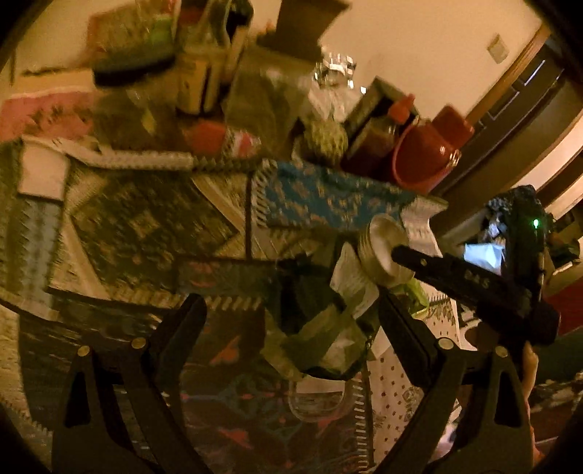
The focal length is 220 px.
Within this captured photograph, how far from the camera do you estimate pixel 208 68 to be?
207mm

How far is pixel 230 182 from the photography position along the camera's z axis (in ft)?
0.84

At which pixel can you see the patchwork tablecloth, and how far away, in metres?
(145, 219), 0.194 metres

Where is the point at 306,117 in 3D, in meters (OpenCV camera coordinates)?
(0.024, -0.188, 0.325)

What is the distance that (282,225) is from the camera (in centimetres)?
25.5

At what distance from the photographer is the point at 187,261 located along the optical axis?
0.638ft

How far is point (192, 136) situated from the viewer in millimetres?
202

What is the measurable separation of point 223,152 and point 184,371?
217 millimetres

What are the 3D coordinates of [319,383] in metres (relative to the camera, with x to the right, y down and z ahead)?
(0.027, 0.144, 0.182)

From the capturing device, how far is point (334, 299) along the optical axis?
0.480 feet

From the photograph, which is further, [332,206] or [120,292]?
[332,206]

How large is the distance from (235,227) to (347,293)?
0.13 meters

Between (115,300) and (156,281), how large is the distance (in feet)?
0.15

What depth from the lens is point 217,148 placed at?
0.22 metres

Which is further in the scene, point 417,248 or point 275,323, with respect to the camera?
point 417,248

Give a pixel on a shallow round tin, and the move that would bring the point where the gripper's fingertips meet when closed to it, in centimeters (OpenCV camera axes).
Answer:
(382, 252), offset (7.8, -2.0, 5.1)

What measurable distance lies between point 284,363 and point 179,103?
0.31 m

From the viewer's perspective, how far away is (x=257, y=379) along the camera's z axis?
168 millimetres

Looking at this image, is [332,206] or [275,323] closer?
[275,323]
